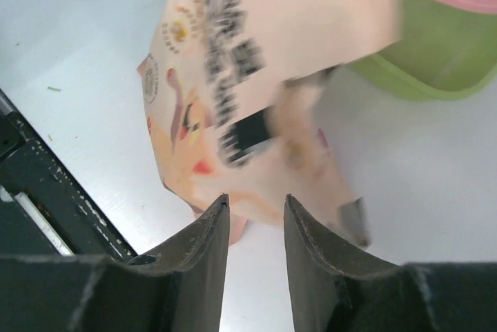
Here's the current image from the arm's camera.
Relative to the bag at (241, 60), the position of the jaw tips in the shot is lower.
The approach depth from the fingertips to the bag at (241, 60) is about 85 millimeters.
